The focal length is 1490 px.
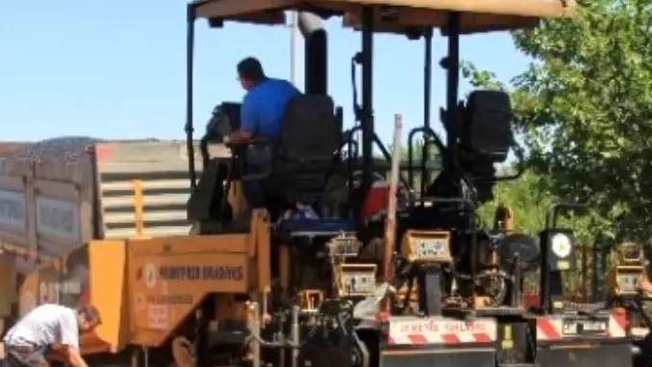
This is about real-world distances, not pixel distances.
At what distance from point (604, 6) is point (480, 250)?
7.66 meters

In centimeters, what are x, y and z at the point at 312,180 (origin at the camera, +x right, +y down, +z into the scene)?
(-9, -2, 1026)

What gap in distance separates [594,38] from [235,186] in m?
7.22

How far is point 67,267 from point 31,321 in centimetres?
199

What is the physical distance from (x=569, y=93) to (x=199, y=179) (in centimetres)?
660

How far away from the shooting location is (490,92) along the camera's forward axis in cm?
1095

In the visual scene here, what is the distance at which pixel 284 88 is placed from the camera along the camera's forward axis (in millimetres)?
10491

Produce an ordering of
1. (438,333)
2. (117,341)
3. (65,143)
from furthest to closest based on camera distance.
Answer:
1. (65,143)
2. (117,341)
3. (438,333)

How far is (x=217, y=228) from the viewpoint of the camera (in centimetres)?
1120

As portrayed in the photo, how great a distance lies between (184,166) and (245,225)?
10.7 feet

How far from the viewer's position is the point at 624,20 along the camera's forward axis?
1708 cm

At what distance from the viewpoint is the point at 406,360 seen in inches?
371

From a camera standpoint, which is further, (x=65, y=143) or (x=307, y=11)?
(x=65, y=143)

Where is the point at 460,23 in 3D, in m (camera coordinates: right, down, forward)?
(1.02, -1.21, 11.29)

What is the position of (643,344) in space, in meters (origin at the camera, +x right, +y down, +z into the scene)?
(2.32, 1.18, 10.84)

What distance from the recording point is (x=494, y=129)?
429 inches

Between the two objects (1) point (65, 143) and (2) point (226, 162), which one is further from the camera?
(1) point (65, 143)

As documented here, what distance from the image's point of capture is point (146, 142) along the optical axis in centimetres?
1406

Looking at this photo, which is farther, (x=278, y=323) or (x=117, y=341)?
(x=117, y=341)

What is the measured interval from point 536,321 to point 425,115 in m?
1.98

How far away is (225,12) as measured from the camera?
10.9 metres

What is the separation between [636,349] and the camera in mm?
10849

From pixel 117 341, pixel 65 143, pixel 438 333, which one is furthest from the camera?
pixel 65 143
